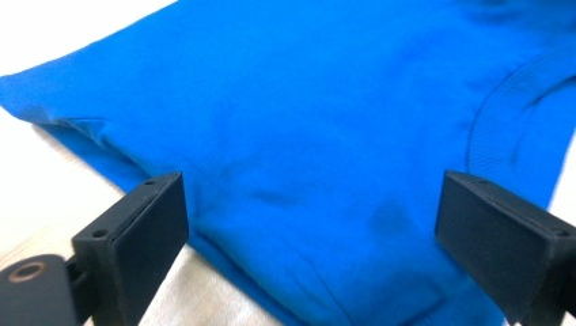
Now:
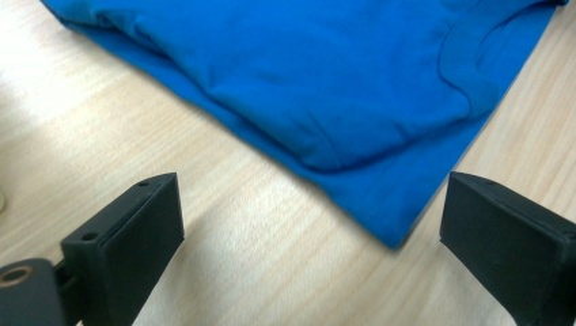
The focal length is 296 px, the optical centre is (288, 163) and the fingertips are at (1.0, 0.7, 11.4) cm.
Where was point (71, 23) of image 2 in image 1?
[28, 121]
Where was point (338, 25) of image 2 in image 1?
[347, 114]
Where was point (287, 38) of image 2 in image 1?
[288, 138]
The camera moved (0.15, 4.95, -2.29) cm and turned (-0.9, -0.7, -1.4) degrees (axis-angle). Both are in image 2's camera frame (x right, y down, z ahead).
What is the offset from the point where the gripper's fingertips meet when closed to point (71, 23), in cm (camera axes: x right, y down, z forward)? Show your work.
Match in image 1: (28, 121)
Lens distortion: small
Without the rotation = (28, 121) rotated by (0.9, 0.7, 1.4) degrees = (35, 110)
Shift in y = 110 - 23 = 87 px
Pixels from centre = 110 - 163 = -53 px
Depth = (focal length * move down - pixels from centre * move ahead) / shift = (296 * 4.95 - (-53) * (-2.29)) / 87 = (1465.2 - 121.37) / 87 = 1343.83 / 87 = 15.4 cm
Right of the camera ~ -11.4 cm
Down from the camera ~ -7.4 cm
From the fingertips = (right, down, depth) - fingertips = (-11.4, -7.4, 15.4) - (1.0, 0.7, 11.4) = (-12.4, -8.1, 4.0) cm
Is that point where the fingertips would close? no
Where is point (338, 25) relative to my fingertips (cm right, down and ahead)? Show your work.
Match in image 1: (347, 114)
Lens distortion: small
Without the rotation = (347, 114) rotated by (0.9, 0.7, 1.4) degrees = (352, 111)
Shift in y = 111 - 25 = 86 px
Pixels from centre = 111 - 163 = -52 px
Depth = (focal length * move down - pixels from centre * move ahead) / shift = (296 * 4.95 - (-52) * (-2.29)) / 86 = (1465.2 - 119.08) / 86 = 1346.12 / 86 = 15.7 cm
Right of the camera = (x - centre x) * depth / focal length = (338 - 288) * 15.7 / 296 = 2.7 cm
Down from the camera = (y - centre y) * depth / focal length = (25 - 163) * 15.7 / 296 = -7.3 cm
From the fingertips = (right, down, depth) - fingertips = (2.7, -7.3, 15.7) - (1.0, 0.7, 11.4) = (1.7, -8.0, 4.3) cm
Is that point where the fingertips would close? no
